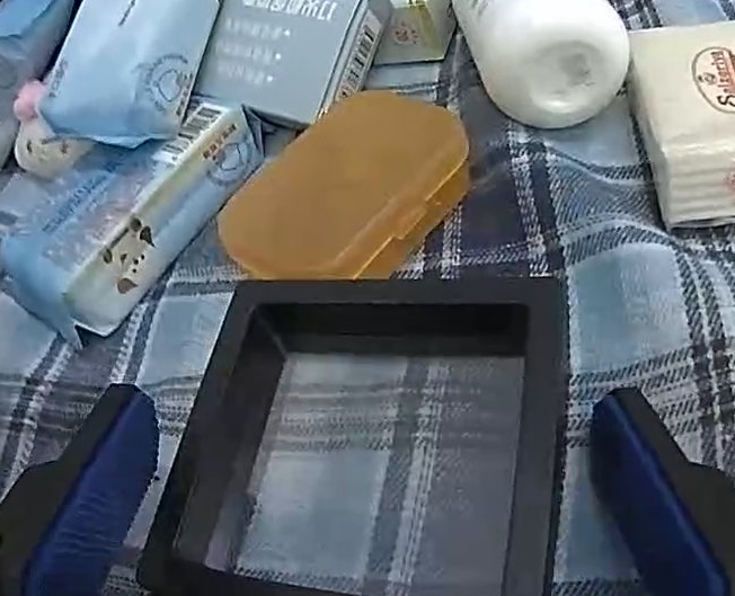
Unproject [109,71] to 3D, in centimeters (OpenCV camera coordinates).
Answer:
(-7.0, -6.0, 17.2)

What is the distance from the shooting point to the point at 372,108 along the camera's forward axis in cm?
17.1

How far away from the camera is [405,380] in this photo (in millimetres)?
142

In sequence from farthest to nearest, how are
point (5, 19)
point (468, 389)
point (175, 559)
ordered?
1. point (5, 19)
2. point (468, 389)
3. point (175, 559)

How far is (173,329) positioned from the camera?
167 millimetres

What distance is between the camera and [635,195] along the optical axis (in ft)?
0.51

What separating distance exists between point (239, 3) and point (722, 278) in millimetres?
153

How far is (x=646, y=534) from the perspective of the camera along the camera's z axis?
90 millimetres

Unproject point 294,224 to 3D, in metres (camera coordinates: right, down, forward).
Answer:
(-0.016, -0.016, 0.155)

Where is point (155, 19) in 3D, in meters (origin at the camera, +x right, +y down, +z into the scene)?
(-0.058, -0.075, 0.172)

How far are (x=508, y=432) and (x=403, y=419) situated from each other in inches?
0.84

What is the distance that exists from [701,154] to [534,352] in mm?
56

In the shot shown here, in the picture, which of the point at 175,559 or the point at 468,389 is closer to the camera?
the point at 175,559

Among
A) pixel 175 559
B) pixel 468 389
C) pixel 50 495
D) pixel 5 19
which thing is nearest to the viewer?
pixel 50 495

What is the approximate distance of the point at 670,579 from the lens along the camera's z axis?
8.0cm

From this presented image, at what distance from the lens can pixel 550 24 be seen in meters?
0.15

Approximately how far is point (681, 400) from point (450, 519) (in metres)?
0.05

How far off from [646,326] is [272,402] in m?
0.08

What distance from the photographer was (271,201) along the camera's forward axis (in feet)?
0.53

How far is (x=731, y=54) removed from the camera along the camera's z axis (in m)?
0.14

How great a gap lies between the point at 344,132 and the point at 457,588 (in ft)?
0.36

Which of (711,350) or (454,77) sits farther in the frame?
(454,77)

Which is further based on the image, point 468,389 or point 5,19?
point 5,19
